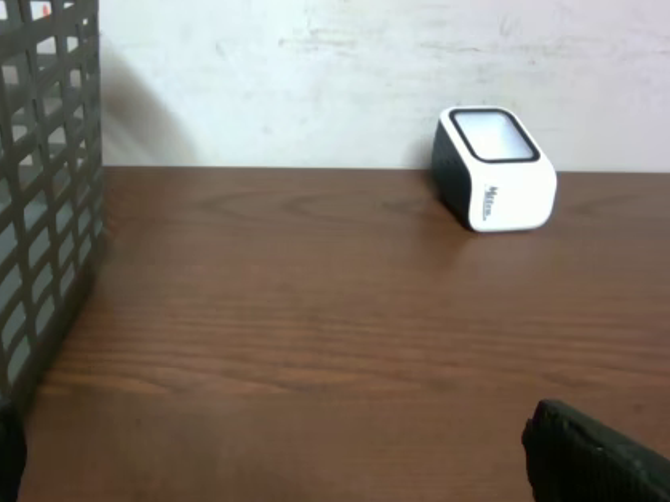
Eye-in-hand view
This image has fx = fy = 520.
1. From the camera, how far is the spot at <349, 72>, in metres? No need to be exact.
About 0.57 metres
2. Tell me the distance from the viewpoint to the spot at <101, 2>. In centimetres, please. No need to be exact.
About 49 centimetres
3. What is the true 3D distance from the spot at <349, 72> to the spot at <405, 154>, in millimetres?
About 122 millimetres
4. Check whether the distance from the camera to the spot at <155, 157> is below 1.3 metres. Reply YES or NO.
YES
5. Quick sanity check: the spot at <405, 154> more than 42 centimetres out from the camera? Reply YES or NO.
YES
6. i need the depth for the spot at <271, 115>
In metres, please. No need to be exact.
About 0.58 metres
